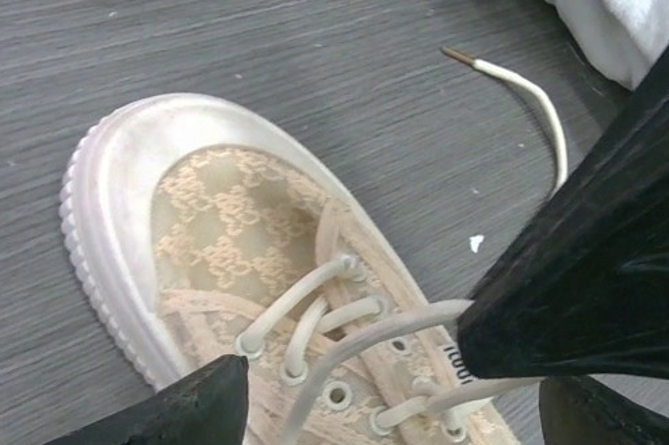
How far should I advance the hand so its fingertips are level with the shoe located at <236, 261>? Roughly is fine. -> Approx. 0.05m
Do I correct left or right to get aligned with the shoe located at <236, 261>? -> Left
